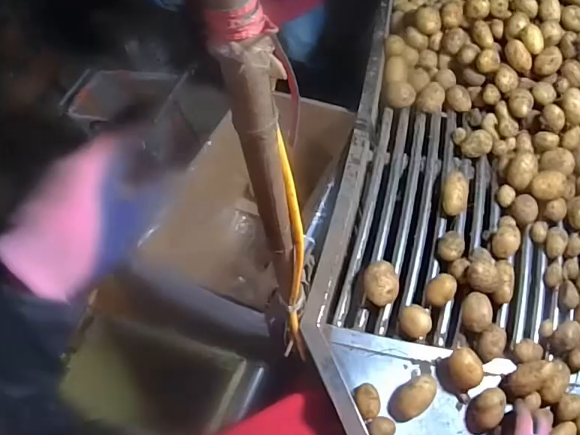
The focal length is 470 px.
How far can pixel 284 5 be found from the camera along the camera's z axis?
4.062 feet

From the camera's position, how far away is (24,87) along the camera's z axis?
1.99 meters

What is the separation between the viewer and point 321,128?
91.6 centimetres

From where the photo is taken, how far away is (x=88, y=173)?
0.908ft

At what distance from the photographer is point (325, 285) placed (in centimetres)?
65.6

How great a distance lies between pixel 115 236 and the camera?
0.914 feet

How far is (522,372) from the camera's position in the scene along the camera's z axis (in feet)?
1.96

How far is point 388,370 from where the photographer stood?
2.107 ft

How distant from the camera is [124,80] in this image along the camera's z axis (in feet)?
3.64
